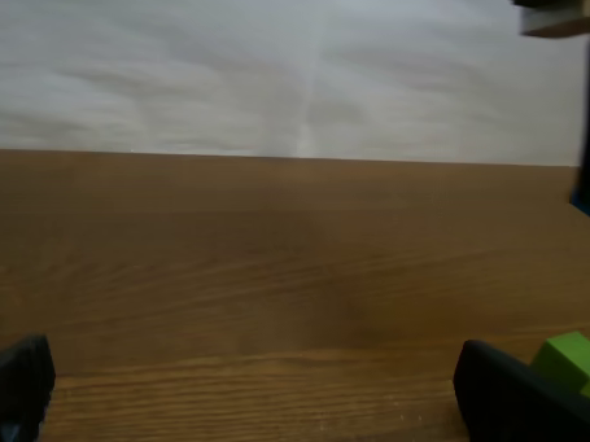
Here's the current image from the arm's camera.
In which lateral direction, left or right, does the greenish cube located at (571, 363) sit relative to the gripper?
Should be right.
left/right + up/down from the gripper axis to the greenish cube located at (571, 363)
It's 18.8 centimeters to the right and 11.7 centimeters down.
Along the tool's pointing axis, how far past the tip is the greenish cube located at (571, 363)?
Roughly 11.5 centimeters.
